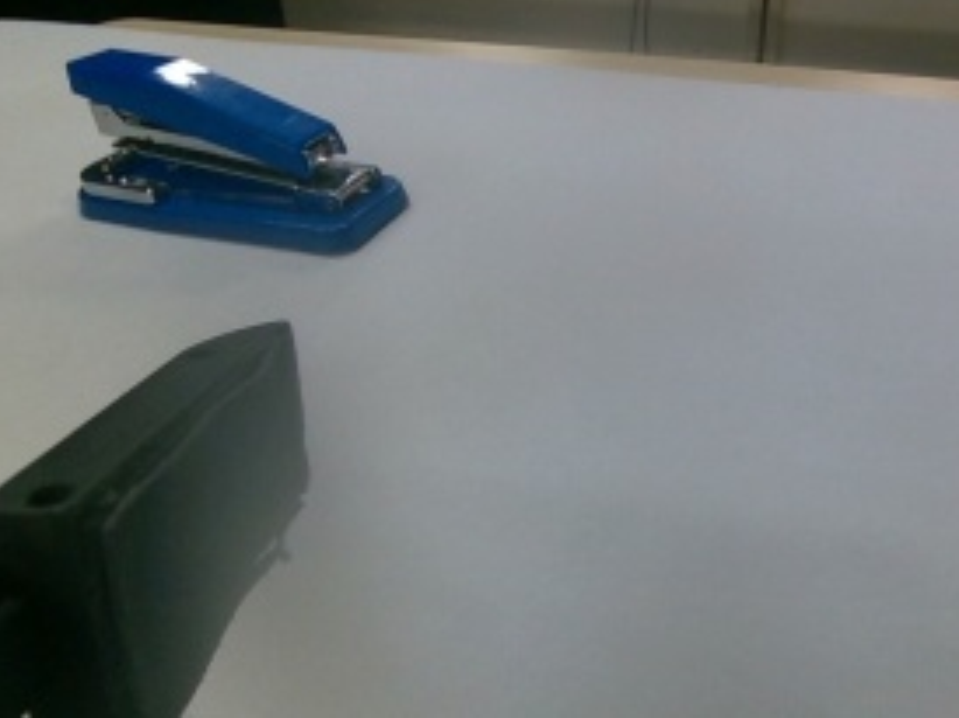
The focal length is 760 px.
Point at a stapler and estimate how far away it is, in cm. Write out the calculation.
Location: (225, 166)
Endpoints: (106, 134), (396, 182)
Apparent span = √((396 − 106)² + (182 − 134)²) = 294 px
True span ≈ 12.2 cm
Distance from the camera = focal length × true span ÷ apparent span = 760 × 12.2 ÷ 294 = 31.5 cm
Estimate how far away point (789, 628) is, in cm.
15.1
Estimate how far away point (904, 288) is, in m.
0.245
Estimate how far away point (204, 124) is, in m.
0.281
